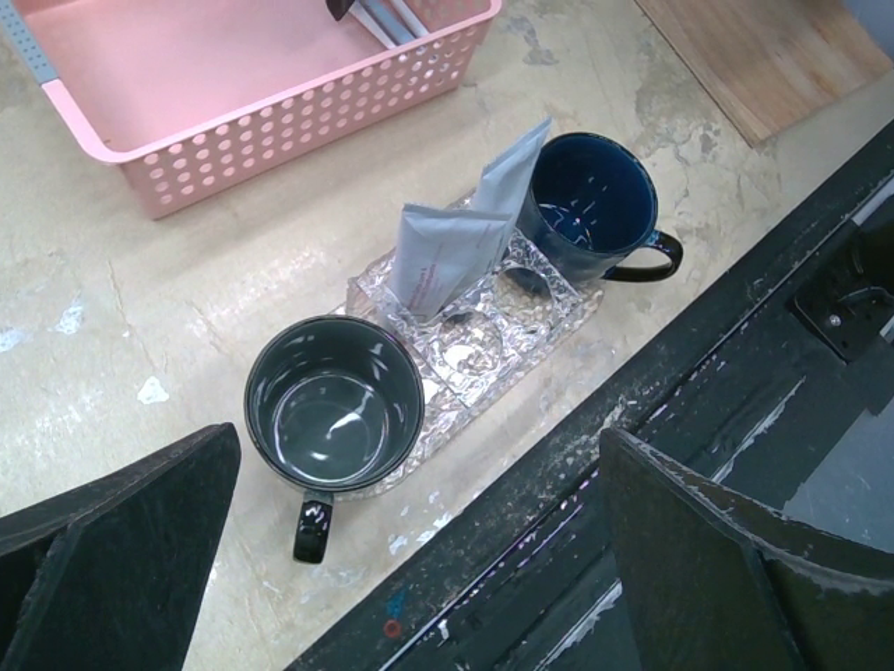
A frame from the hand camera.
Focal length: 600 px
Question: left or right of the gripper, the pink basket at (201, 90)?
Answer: left

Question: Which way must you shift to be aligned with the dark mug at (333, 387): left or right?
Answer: left

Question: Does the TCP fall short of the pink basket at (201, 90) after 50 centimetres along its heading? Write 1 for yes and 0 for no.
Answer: 0

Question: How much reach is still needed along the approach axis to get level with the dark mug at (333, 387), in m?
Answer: approximately 0.150 metres

